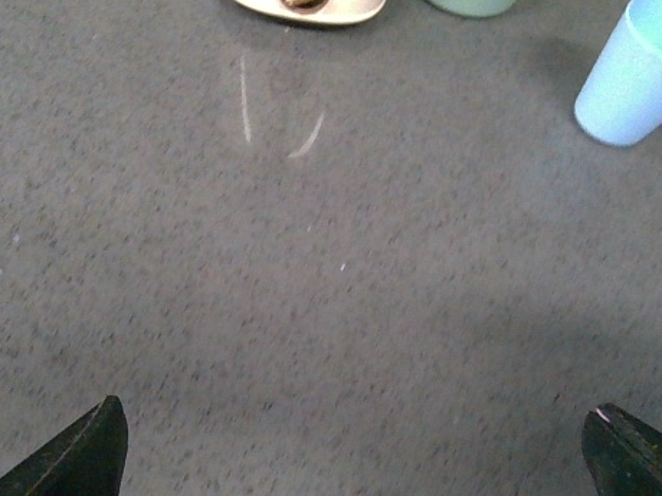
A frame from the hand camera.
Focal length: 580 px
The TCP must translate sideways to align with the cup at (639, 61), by 21.3 cm to the right.
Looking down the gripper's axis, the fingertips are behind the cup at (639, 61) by 32.0 cm.
